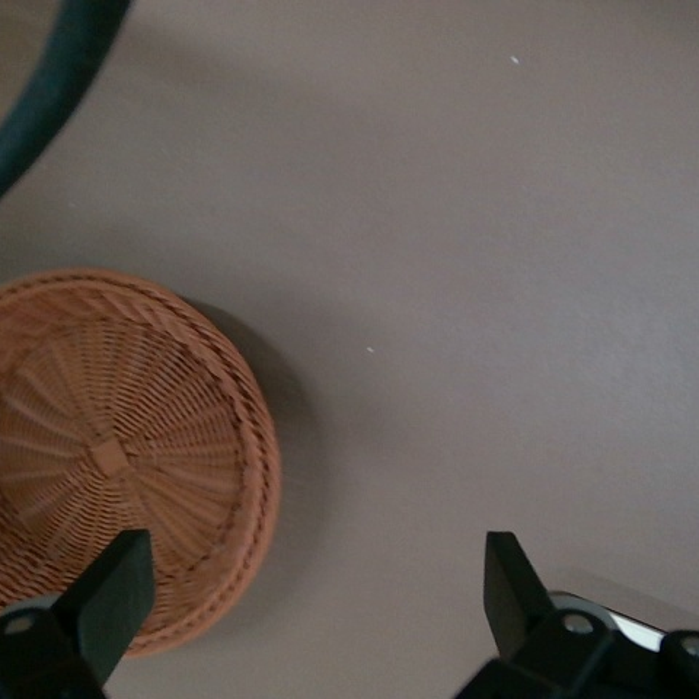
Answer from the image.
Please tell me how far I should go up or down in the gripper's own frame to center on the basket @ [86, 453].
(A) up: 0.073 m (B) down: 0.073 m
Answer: B
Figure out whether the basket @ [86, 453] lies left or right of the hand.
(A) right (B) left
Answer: B
